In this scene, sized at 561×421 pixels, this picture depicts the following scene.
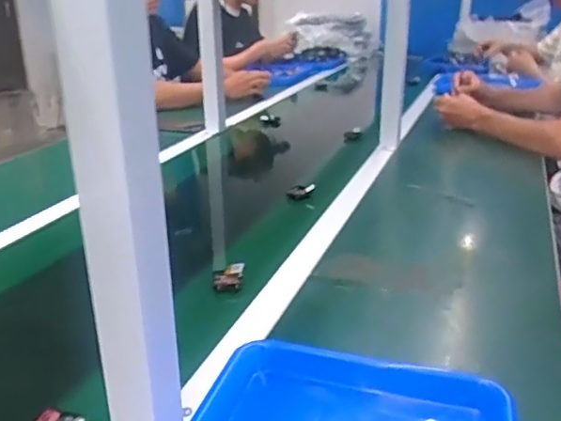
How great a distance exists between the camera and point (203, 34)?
1400 mm

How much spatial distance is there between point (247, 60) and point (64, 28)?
7.171 ft

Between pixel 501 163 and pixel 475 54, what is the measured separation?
48.70 inches

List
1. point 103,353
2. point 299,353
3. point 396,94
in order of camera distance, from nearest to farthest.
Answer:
1. point 103,353
2. point 299,353
3. point 396,94

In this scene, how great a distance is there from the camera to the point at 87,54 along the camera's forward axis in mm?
327

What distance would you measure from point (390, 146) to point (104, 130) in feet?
3.370

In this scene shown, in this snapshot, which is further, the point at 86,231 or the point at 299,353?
the point at 299,353

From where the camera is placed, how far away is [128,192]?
355mm

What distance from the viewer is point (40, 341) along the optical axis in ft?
2.740

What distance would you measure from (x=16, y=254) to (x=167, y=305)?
0.477 meters

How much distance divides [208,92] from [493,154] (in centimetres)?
73.3

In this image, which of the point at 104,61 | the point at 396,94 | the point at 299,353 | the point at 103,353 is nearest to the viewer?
the point at 104,61

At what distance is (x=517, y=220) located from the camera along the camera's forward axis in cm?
148.3

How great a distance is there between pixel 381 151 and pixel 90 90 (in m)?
1.040

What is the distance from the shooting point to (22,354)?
32.41 inches

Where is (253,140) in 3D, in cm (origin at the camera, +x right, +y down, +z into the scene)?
(-12.7, -32.4, 267.4)

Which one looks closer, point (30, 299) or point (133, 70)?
point (133, 70)

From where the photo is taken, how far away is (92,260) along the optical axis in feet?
1.263

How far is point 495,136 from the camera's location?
1.437 m

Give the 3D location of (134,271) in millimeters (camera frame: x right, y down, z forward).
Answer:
(-94, 39, 373)

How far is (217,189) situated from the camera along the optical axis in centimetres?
153.5

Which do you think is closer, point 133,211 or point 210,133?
point 133,211

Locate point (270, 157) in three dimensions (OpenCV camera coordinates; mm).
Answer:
(-49, -251, 2732)
